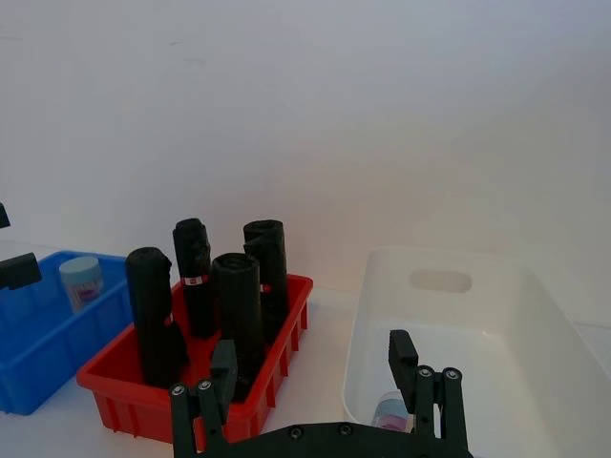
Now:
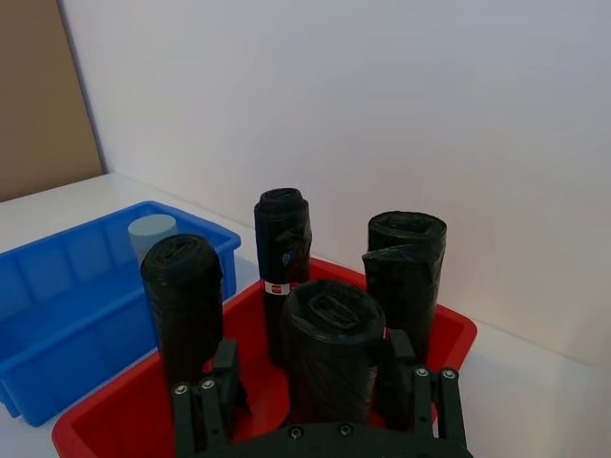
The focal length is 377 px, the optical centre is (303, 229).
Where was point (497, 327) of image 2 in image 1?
[331, 288]
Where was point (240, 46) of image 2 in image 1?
[128, 127]
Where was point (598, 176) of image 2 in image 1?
[355, 190]
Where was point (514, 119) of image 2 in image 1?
[311, 165]
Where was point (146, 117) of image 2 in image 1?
[33, 184]
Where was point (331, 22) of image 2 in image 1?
[197, 113]
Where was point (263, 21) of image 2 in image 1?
[146, 111]
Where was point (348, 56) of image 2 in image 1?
[212, 133]
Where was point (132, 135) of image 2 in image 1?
[14, 200]
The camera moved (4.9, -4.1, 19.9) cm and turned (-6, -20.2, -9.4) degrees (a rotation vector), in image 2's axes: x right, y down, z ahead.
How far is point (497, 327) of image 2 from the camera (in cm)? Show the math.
Match in image 1: (331, 288)
Lens distortion: small
Corrected for the turn = (331, 288) rotated by (6, 20.2, 9.4) degrees = (465, 267)
Shift in y = 267 - 327 = -60 px
Pixels from centre = 267 - 229 = 38 px
Depth = (focal length · move down - pixels from centre · move ahead) / shift = (377 · (-4.1) - 38 · 19.9) / (-60) = (-1545.7 - 756.2) / (-60) = -2301.9 / (-60) = 38.4 cm
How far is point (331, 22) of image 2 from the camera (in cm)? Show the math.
Match in image 1: (197, 113)
Lens distortion: small
Corrected for the turn = (197, 113) rotated by (6, 20.2, 9.4) degrees = (355, 67)
Shift in y = 67 - 22 = 45 px
Pixels from centre = 67 - 229 = -162 px
Depth = (focal length · move down - pixels from centre · move ahead) / shift = (377 · (-4.1) - (-162) · 19.9) / 45 = (-1545.7 - (-3223.8)) / 45 = 1678.1 / 45 = 37.3 cm
